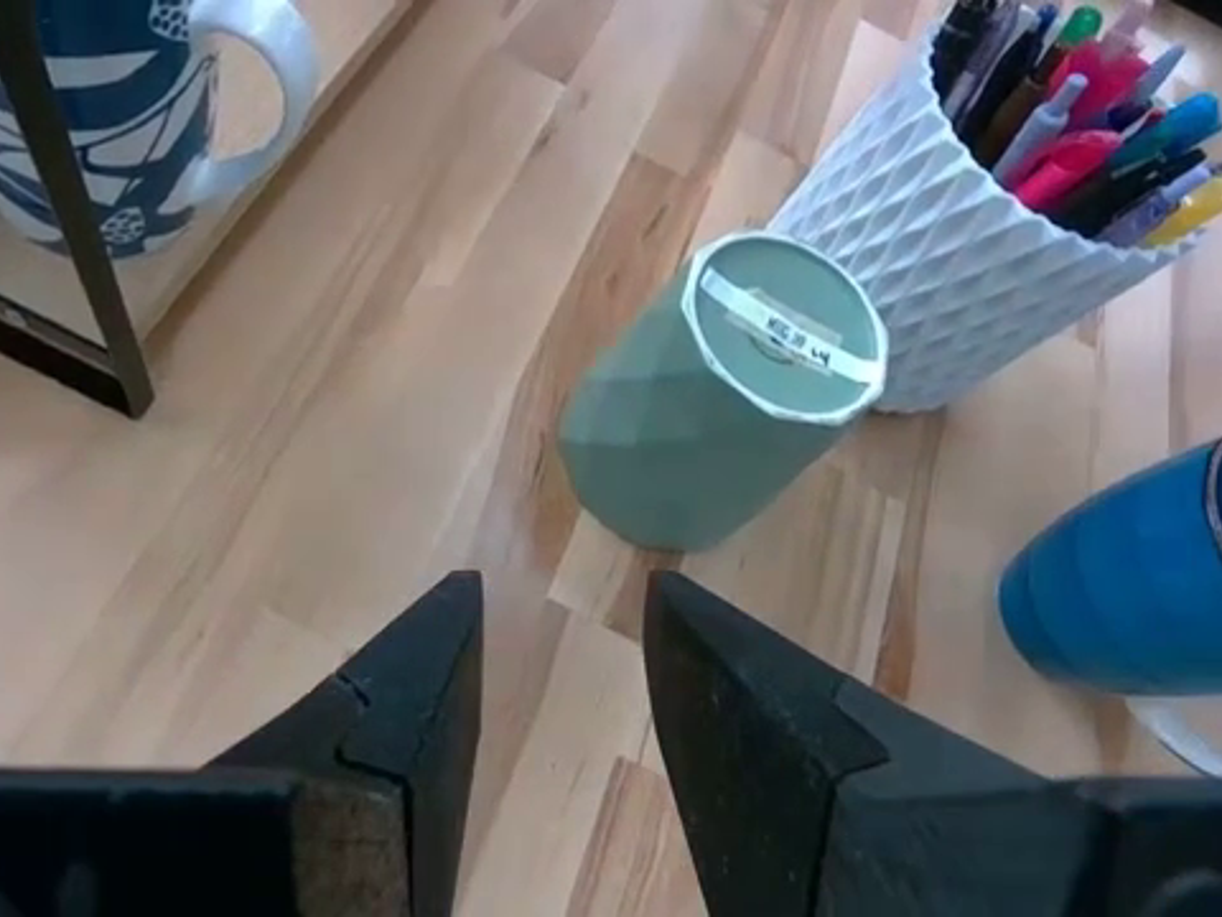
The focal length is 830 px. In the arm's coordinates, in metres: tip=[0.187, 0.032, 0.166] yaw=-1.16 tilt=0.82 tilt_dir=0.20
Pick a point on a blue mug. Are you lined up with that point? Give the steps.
Blue mug: pixel (1151, 594)
Spot straight below the gripper: (412, 760)
Offset right in the picture ≈ 0.241 m
Offset up in the picture ≈ 0.050 m
Picture right, in the arm's axes = (cos(yaw), sin(yaw)) = (cos(-1.16), sin(-1.16)) = (0.399, -0.917)
Picture up, in the arm's axes = (-sin(yaw), cos(yaw)) = (0.917, 0.399)
Move = offset right * picture right + offset up * picture up = 0.241 * (0.399, -0.917) + 0.050 * (0.917, 0.399) = (0.142, -0.201) m
Target = tip + move = (0.187, 0.032) + (0.142, -0.201) = (0.329, -0.169) m
Length of the move = sqrt(0.142^2 + (-0.201)^2) = 0.246 m
Lined up (within 0.02 m)? 0.246 >= 0.02, so no
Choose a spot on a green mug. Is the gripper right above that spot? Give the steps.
Green mug: pixel (734, 383)
Spot straight below the gripper: (412, 760)
Offset right in the picture ≈ 0.077 m
Offset up in the picture ≈ 0.094 m
Picture right, in the arm's axes = (cos(yaw), sin(yaw)) = (cos(-1.16), sin(-1.16)) = (0.399, -0.917)
Picture up, in the arm's axes = (-sin(yaw), cos(yaw)) = (0.917, 0.399)
Move = offset right * picture right + offset up * picture up = 0.077 * (0.399, -0.917) + 0.094 * (0.917, 0.399) = (0.117, -0.033) m
Target = tip + move = (0.187, 0.032) + (0.117, -0.033) = (0.304, -0.001) m
Length of the move = sqrt(0.117^2 + (-0.033)^2) = 0.122 m
Lined up (within 0.02 m)? 0.122 >= 0.02, so no
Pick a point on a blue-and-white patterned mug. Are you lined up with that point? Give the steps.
Blue-and-white patterned mug: pixel (128, 49)
Spot straight below the gripper: (412, 760)
Offset right in the picture ≈ -0.089 m
Offset up in the picture ≈ 0.138 m
Picture right, in the arm's axes = (cos(yaw), sin(yaw)) = (cos(-1.16), sin(-1.16)) = (0.399, -0.917)
Picture up, in the arm's axes = (-sin(yaw), cos(yaw)) = (0.917, 0.399)
Move = offset right * picture right + offset up * picture up = -0.089 * (0.399, -0.917) + 0.138 * (0.917, 0.399) = (0.091, 0.137) m
Target = tip + move = (0.187, 0.032) + (0.091, 0.137) = (0.278, 0.169) m
Length of the move = sqrt(0.091^2 + 0.137^2) = 0.164 m
Lined up (within 0.02 m)? 0.164 >= 0.02, so no
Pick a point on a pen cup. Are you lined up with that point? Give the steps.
Pen cup: pixel (978, 278)
Spot straight below the gripper: (412, 760)
Offset right in the picture ≈ 0.182 m
Offset up in the picture ≈ 0.154 m
Picture right, in the arm's axes = (cos(yaw), sin(yaw)) = (cos(-1.16), sin(-1.16)) = (0.399, -0.917)
Picture up, in the arm's axes = (-sin(yaw), cos(yaw)) = (0.917, 0.399)
Move = offset right * picture right + offset up * picture up = 0.182 * (0.399, -0.917) + 0.154 * (0.917, 0.399) = (0.214, -0.105) m
Target = tip + move = (0.187, 0.032) + (0.214, -0.105) = (0.401, -0.073) m
Length of the move = sqrt(0.214^2 + (-0.105)^2) = 0.238 m
Lined up (within 0.02 m)? 0.238 >= 0.02, so no
